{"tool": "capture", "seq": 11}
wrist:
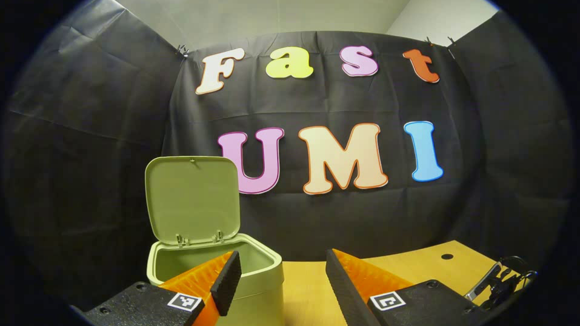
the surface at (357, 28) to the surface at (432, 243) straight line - 1721 mm
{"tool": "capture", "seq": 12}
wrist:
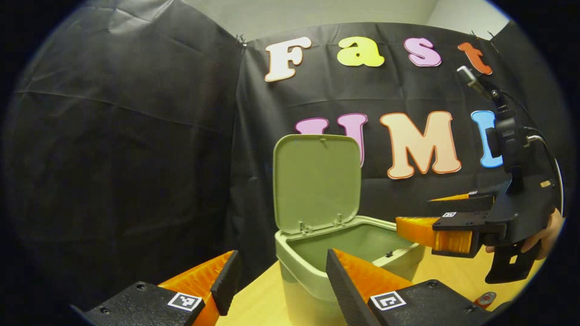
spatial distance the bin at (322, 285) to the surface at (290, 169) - 218 mm
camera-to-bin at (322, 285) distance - 172 mm
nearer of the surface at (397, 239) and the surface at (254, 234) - The surface at (397, 239)
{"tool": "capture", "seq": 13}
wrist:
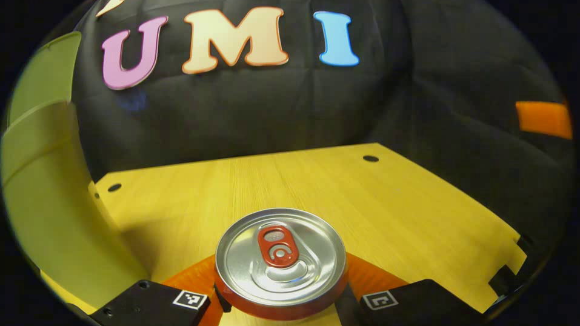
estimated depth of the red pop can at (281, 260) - 89 mm
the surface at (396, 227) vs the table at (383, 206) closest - The surface at (396, 227)
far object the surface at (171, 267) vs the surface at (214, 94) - The surface at (214, 94)
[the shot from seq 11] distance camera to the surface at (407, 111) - 688 mm
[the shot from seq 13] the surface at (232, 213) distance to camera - 355 mm
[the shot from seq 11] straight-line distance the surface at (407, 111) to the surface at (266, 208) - 765 mm
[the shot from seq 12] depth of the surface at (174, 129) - 543 mm
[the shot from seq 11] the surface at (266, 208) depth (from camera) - 759 mm
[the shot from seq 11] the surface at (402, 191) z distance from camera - 668 mm
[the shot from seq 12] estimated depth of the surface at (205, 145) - 696 mm
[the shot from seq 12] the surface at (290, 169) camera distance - 333 mm
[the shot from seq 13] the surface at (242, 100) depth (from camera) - 576 mm
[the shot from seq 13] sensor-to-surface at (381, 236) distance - 281 mm
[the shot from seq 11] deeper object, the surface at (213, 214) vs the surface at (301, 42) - The surface at (301, 42)
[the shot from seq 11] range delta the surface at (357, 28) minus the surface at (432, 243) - 510 mm
